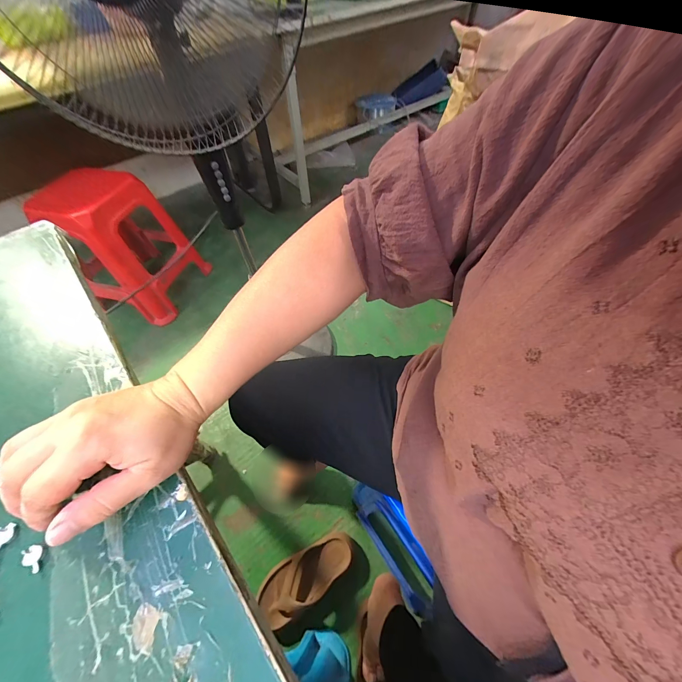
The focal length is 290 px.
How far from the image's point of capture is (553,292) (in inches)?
5.53

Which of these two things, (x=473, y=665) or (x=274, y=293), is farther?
(x=473, y=665)

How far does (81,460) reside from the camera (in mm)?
174

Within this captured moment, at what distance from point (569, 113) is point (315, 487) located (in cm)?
93.7

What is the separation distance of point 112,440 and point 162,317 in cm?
121.9

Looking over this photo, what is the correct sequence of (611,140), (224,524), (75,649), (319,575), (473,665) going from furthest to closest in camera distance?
1. (224,524)
2. (319,575)
3. (473,665)
4. (75,649)
5. (611,140)

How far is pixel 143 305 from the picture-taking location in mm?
1166

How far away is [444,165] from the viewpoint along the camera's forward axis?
201mm

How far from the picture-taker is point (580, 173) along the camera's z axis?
143 millimetres

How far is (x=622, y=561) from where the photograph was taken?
0.401 ft

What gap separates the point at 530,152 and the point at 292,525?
944 mm

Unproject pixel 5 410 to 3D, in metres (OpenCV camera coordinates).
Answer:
(-0.291, 0.061, 0.252)

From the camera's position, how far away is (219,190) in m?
0.580

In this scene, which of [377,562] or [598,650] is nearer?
[598,650]

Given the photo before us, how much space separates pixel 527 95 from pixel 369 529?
854mm

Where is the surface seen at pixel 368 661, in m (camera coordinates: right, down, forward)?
(0.059, 0.678, 0.614)

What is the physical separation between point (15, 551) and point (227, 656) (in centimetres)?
16.2

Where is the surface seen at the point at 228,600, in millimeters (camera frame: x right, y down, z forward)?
(-69, 158, 177)

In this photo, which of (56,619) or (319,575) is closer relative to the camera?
(56,619)

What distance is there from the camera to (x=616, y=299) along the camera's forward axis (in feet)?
0.427

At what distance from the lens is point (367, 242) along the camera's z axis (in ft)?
0.802

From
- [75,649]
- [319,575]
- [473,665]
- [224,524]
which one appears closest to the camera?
[75,649]

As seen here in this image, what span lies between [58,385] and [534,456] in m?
0.370
